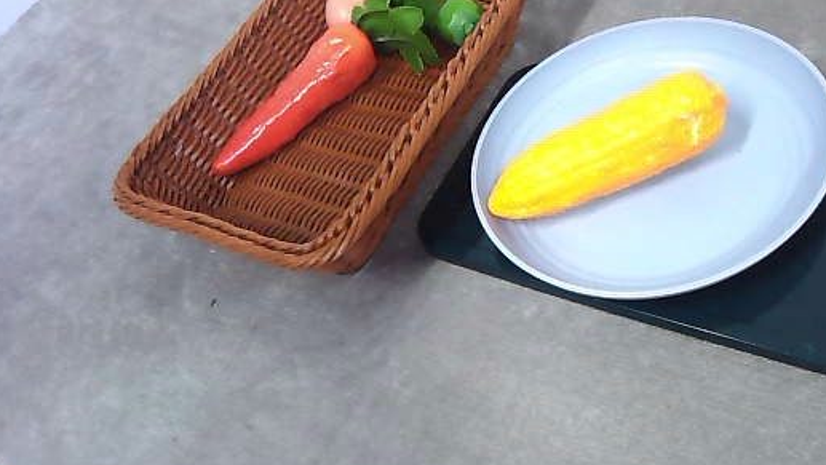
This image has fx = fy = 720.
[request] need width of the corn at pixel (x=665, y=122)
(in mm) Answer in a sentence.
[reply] Measured across, the corn at pixel (x=665, y=122) comes to 43 mm.
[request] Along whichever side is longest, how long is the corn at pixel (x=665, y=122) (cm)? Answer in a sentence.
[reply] Tip to tip, the corn at pixel (x=665, y=122) measures about 14 cm.
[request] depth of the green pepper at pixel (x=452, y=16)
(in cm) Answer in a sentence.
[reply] From the lens, the green pepper at pixel (x=452, y=16) is about 45 cm away.
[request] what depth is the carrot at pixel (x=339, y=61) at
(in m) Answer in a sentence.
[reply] Seen from the camera, the carrot at pixel (x=339, y=61) lies at a depth of 0.48 m.
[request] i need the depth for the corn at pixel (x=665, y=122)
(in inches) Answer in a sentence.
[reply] From where the picture was taken, the corn at pixel (x=665, y=122) is about 15 in away.
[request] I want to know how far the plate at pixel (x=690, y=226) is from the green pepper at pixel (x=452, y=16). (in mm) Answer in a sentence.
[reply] The straight-line distance between the plate at pixel (x=690, y=226) and the green pepper at pixel (x=452, y=16) is 200 mm.
